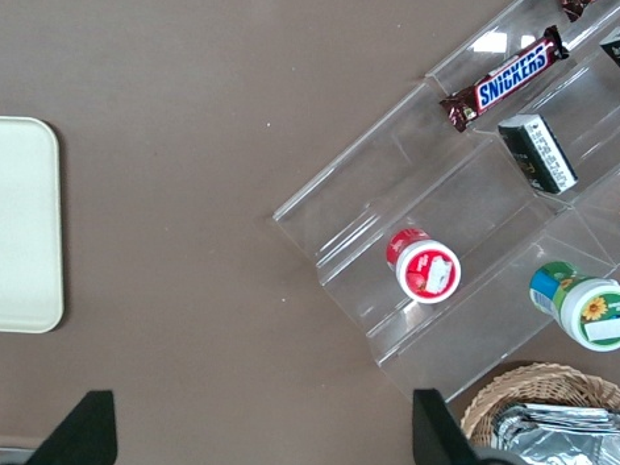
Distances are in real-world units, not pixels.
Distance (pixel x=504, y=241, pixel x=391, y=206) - 5.4 inches
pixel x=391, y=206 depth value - 23.3 inches
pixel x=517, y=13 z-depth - 21.8 inches
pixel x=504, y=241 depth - 23.6 inches
